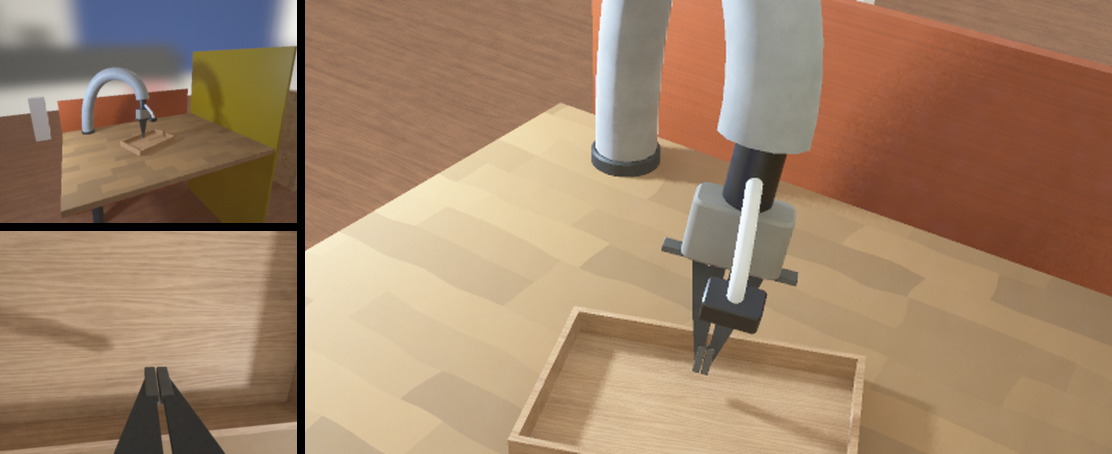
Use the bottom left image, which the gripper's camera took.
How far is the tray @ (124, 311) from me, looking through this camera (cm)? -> 13.2 centimetres
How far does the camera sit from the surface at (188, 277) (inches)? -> 5.3 inches
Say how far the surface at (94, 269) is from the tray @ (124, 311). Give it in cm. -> 3.3 centimetres
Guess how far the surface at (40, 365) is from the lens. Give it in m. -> 0.130 metres
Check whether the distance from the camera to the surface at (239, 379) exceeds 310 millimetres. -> nope
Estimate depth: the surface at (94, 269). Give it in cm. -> 12.1 centimetres
